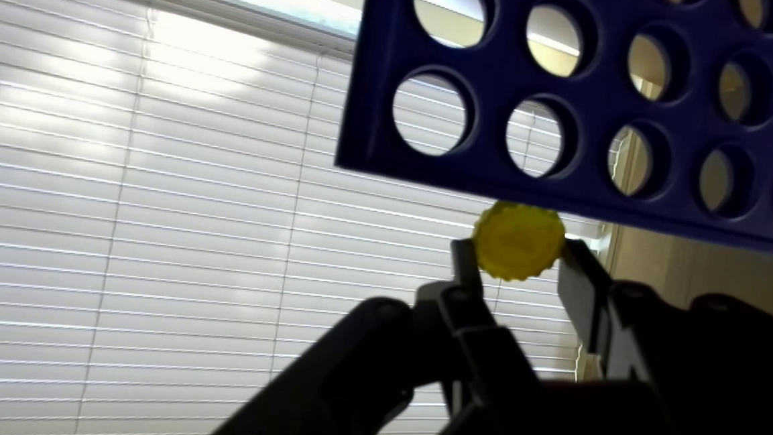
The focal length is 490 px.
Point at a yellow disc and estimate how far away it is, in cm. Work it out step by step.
Position in the image: (520, 241)
Edges: (472, 234), (560, 251)
Size in pixels = √((560 − 472)² + (251 − 234)²) = 90 px
Actual size ≈ 3.0 cm
Depth = focal length × actual size / size in pixels = 490 × 3.0 / 90 = 16.3 cm
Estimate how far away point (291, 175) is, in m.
0.646
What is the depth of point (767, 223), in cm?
17.3
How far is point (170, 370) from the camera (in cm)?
60.9
